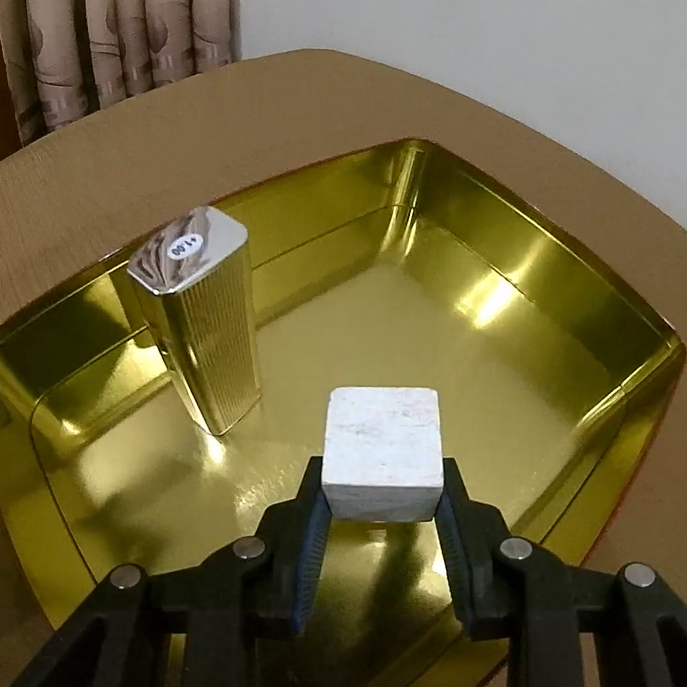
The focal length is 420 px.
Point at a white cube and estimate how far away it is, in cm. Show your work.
Location: (382, 471)
Endpoints: (323, 454), (442, 454)
Apparent size = 442 − 323 = 119 px
Actual size ≈ 3.0 cm
Depth = focal length × actual size ÷ apparent size = 420 × 3.0 ÷ 119 = 10.6 cm
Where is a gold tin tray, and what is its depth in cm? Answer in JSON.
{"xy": [396, 267], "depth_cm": 27.4}
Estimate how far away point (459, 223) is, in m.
0.239
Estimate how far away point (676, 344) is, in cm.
16.9
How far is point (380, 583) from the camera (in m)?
0.164
